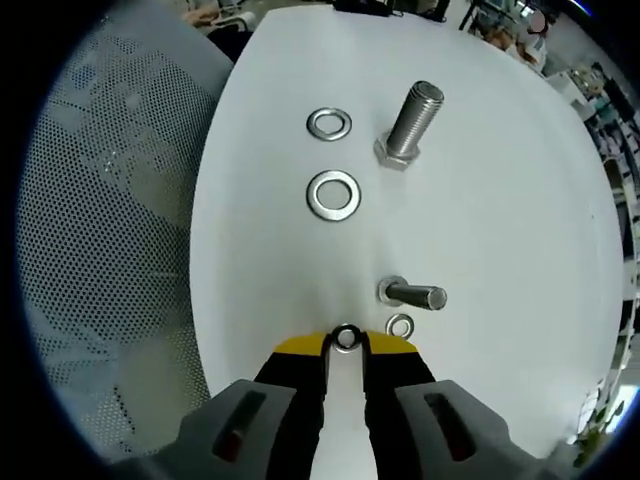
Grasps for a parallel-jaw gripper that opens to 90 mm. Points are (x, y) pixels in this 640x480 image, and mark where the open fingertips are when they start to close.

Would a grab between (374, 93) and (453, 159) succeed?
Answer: Yes

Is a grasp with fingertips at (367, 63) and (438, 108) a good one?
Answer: No

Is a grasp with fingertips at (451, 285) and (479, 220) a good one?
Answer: No

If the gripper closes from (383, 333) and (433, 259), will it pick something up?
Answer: Yes

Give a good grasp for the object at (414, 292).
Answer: [[400, 244], [408, 342]]

